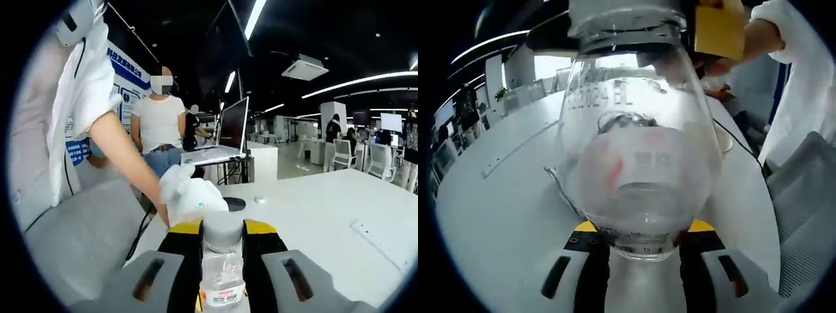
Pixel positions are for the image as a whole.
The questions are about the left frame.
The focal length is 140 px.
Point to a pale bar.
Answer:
(386,241)

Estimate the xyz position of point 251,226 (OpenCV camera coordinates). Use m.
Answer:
(0.024, 0.051, 0.096)

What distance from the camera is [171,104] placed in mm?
956

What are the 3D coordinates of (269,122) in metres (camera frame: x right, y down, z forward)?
(1.886, -1.417, 4.874)

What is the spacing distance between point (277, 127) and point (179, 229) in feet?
17.439

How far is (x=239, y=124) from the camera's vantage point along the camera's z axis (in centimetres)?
57.7

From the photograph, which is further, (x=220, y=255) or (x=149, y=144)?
(x=149, y=144)

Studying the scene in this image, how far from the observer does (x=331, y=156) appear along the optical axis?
2.350 meters

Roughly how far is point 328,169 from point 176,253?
3.606 m

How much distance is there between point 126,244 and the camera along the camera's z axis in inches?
9.34

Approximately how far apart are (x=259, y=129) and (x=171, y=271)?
17.343 ft

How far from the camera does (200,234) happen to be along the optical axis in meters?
0.083

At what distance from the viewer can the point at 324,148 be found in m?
3.097

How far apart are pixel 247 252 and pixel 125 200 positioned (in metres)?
0.385

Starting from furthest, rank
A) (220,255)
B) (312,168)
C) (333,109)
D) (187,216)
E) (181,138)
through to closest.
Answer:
(333,109)
(312,168)
(181,138)
(187,216)
(220,255)

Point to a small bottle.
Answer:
(222, 273)

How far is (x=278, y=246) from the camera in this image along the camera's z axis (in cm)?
6.5

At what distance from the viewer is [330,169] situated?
94.55 inches

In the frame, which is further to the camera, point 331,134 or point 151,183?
point 331,134
